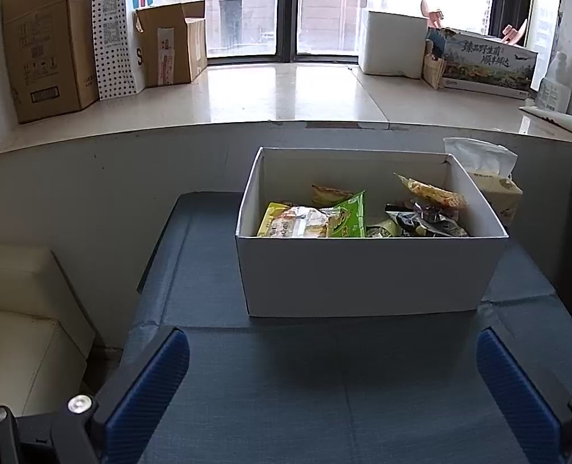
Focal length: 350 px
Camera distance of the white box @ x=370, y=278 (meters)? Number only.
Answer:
0.356
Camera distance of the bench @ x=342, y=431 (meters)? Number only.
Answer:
0.289
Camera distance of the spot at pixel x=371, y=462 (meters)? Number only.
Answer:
0.260
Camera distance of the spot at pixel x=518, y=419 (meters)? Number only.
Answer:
0.067
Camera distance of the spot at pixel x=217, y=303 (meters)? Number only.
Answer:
0.423
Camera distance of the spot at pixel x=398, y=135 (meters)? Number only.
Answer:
0.568
